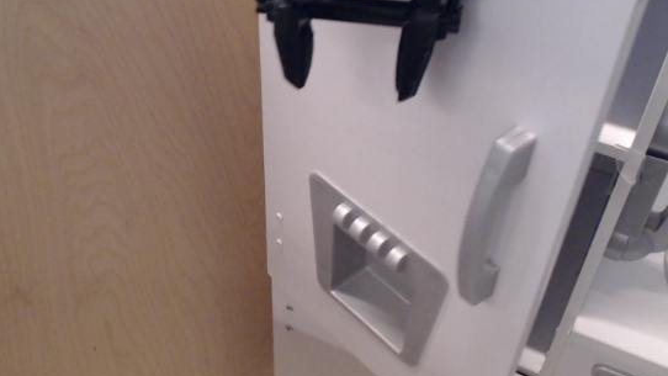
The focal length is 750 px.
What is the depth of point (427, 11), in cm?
35.2
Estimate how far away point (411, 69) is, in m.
0.372
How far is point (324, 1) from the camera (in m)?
0.368
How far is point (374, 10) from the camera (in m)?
0.364
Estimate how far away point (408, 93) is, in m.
0.383
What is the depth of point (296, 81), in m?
0.395
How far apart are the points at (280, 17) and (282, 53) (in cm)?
2.1
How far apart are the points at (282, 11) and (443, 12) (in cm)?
7.7
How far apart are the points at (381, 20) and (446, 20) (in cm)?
3.1
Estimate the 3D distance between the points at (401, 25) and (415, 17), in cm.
1.5
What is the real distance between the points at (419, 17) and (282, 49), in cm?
7.1
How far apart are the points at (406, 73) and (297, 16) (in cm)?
6.1
